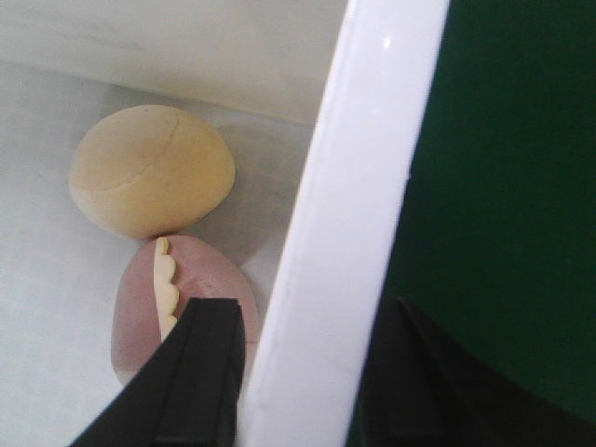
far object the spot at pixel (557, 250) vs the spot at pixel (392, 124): The spot at pixel (557, 250).
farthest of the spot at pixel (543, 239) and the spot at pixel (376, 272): The spot at pixel (543, 239).
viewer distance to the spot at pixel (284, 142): 29.9 cm.
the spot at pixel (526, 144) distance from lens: 29.8 cm.
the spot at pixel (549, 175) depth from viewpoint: 29.3 cm.
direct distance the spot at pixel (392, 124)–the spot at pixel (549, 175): 25.4 cm.
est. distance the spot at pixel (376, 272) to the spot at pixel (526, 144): 26.0 cm.
